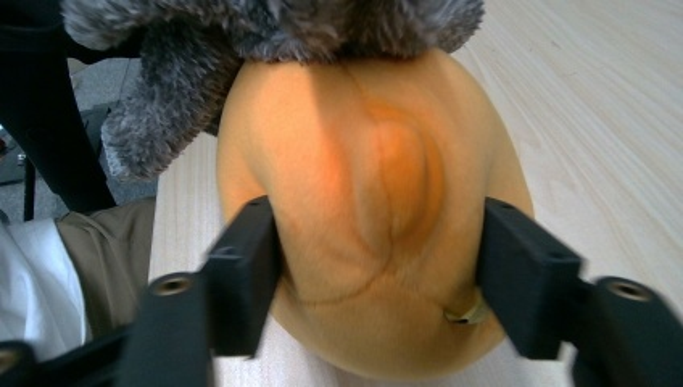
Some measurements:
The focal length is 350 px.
Seen from the camera, point column 395, row 362 lies at a depth of 0.08 m.
The distance between the camera and the cloth near column 266, row 24 comes out to 0.10 m.
Comparing how far point column 524, row 37 and the ball near column 363, row 145 are from the camera, the nearer is the ball near column 363, row 145.
Seen from the camera, point column 105, row 308 lies at a depth of 0.27 m.
